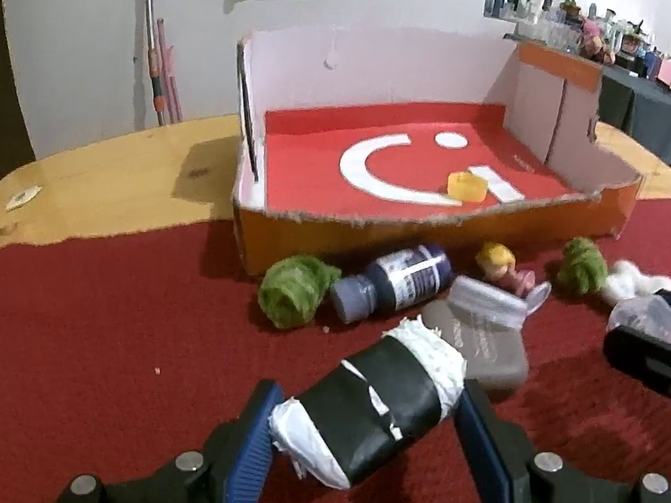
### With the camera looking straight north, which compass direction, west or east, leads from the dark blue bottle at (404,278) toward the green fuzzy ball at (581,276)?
East

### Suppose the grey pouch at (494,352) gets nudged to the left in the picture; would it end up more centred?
Yes

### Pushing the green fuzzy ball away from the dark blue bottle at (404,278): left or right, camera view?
Right

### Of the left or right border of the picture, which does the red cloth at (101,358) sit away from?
Right

